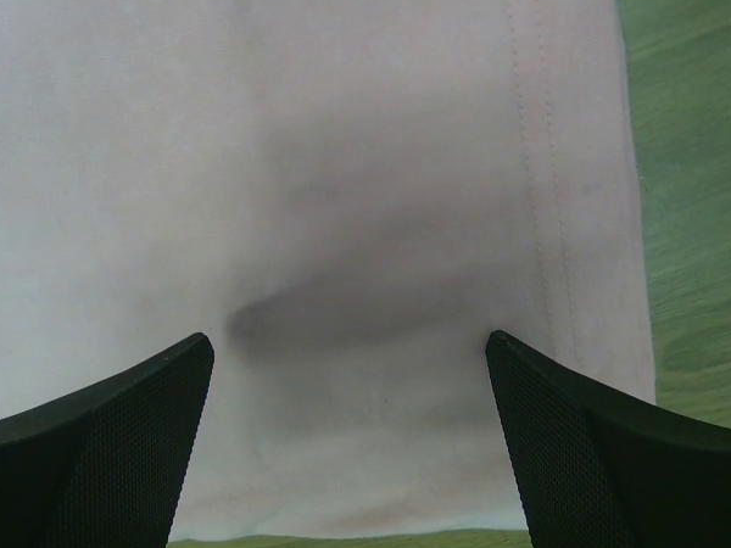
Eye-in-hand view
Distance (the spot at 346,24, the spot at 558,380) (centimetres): 10.5
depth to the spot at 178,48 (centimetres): 13.7
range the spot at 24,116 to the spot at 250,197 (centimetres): 7.6
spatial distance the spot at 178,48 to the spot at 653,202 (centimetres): 14.2
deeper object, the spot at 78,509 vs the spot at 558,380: spot at 558,380
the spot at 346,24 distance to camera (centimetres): 12.9
